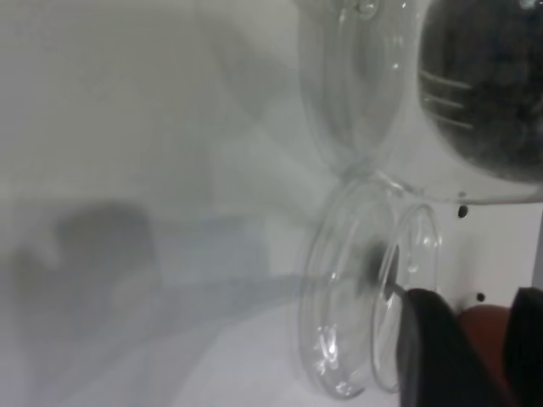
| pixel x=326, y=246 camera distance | 198mm |
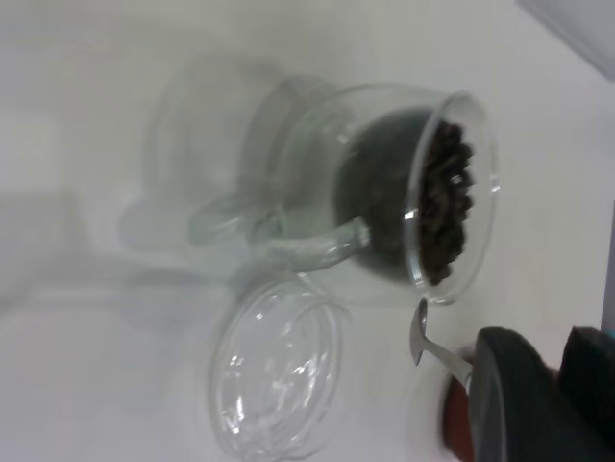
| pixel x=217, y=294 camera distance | 258mm |
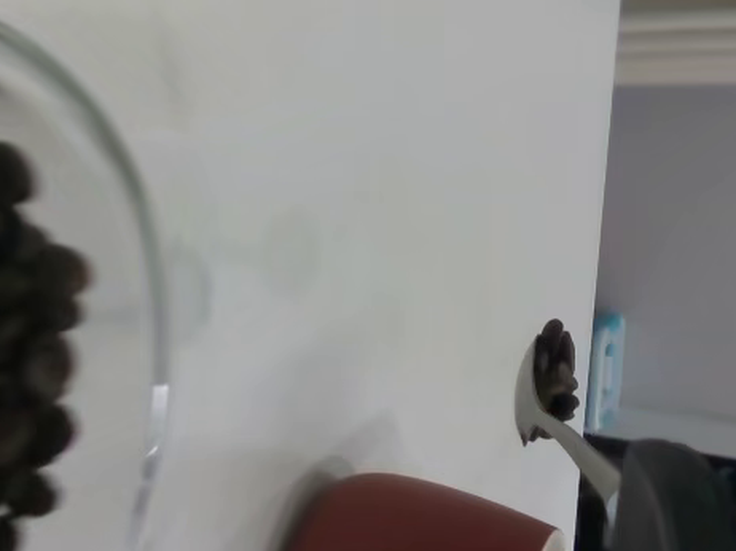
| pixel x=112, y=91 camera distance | 235mm |
